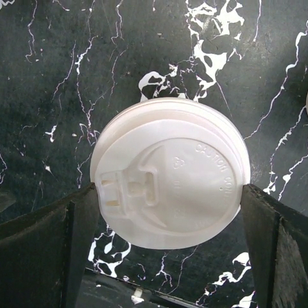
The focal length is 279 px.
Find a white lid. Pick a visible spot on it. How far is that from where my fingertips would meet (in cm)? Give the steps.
Where the fingertips would meet: at (169, 189), depth ≈ 14.9 cm
White lid: at (169, 172), depth ≈ 13.9 cm
Forward = object depth - fingertip depth = 13.9 - 14.9 = -1.0 cm
Right of the fingertips ≈ 0.1 cm
Down from the fingertips ≈ -1.0 cm
Straight-line distance = √(forward² + right² + down²) = √((-1.0)² + 0.1² + (-1.0)²) = 1.4 cm
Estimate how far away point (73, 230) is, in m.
0.109
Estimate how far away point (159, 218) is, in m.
0.148
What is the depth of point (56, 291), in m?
0.096
